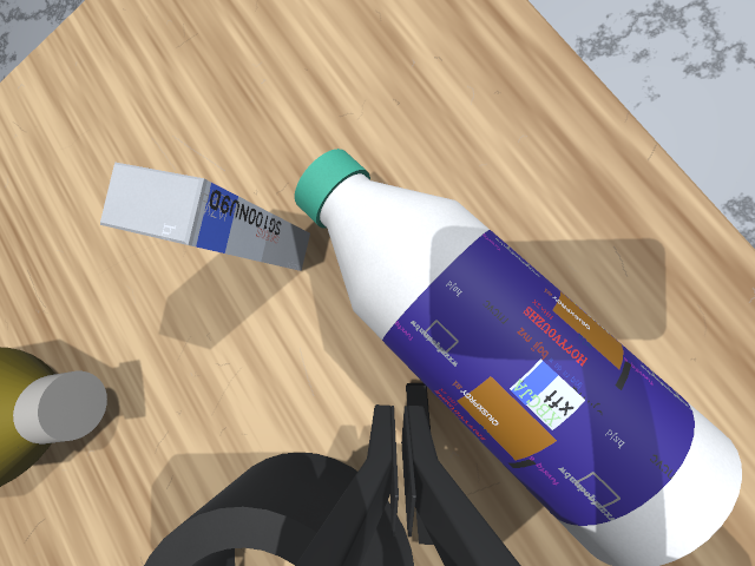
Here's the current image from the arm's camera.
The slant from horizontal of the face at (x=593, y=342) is 45°.
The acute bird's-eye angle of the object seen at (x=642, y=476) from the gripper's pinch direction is 43°.
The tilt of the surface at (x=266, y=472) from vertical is 0°.
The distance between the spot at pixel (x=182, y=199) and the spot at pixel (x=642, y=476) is 146 mm.
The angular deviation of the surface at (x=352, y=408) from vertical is 90°.
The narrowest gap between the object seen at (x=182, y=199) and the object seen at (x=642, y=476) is 8 mm.
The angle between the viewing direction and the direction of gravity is 12°.
